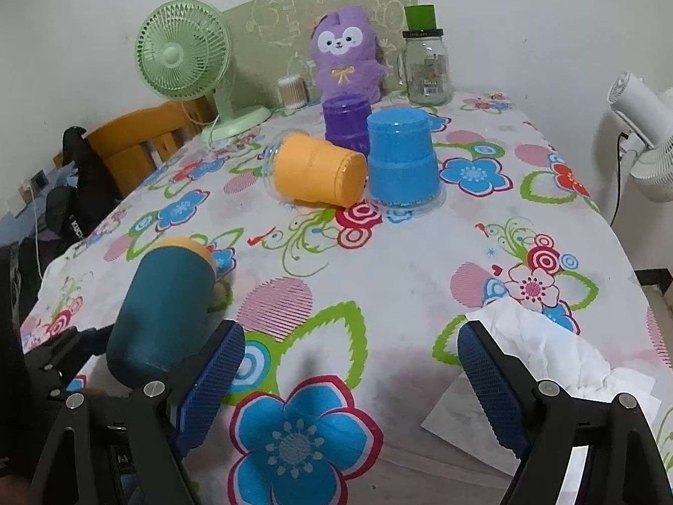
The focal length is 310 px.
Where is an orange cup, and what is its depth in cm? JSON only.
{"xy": [304, 169], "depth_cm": 27.0}
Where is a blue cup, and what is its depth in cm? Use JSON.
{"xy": [404, 173], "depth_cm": 24.7}
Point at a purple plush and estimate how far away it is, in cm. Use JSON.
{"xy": [343, 40], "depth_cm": 50.6}
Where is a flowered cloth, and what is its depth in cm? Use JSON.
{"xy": [351, 304], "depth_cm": 20.6}
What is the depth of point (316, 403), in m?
0.156
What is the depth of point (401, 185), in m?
0.253
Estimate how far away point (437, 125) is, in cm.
42.1
